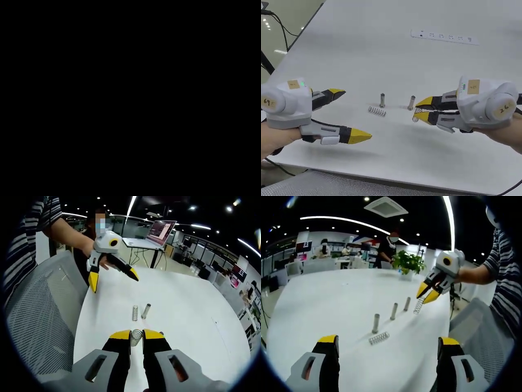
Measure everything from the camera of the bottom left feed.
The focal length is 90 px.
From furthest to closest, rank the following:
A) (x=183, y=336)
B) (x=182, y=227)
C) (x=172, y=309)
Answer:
(x=182, y=227) > (x=172, y=309) > (x=183, y=336)

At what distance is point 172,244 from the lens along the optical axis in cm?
433.4

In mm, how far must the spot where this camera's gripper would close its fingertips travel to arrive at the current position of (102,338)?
114

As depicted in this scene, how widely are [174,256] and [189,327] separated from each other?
16.985 feet

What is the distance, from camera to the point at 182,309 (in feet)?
1.041

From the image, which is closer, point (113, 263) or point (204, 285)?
point (113, 263)

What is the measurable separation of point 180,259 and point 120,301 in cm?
526.2

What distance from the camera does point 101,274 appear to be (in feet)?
1.350

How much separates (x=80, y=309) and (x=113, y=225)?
5.538m

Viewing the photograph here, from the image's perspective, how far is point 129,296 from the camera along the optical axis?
1.070 ft

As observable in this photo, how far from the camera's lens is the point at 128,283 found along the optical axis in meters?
0.392

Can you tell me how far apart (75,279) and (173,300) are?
0.406 m

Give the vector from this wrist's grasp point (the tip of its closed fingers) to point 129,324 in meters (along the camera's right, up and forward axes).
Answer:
(-0.017, -0.027, 0.108)

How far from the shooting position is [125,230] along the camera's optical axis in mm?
4122

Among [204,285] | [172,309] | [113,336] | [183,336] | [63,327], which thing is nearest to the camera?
[113,336]

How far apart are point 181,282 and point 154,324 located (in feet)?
1.383

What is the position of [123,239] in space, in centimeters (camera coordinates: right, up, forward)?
(-8.4, 43.9, 61.1)

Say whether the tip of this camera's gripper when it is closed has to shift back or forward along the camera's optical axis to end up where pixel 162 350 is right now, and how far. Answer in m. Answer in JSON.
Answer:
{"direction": "back", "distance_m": 0.067}

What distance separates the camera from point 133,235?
4320 mm

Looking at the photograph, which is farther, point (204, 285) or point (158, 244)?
point (204, 285)

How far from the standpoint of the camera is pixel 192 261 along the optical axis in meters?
4.042

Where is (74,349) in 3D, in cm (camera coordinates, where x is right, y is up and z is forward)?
(-14.4, -13.7, 13.9)

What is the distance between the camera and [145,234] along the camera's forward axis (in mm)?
4302

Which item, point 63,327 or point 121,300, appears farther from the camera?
point 121,300

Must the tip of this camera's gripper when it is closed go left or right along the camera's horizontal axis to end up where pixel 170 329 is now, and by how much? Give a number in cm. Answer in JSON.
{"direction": "right", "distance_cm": 11.2}

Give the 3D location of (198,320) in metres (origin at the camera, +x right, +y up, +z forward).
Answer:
(0.281, -0.118, 0.281)

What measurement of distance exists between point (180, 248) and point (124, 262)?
17.184 ft
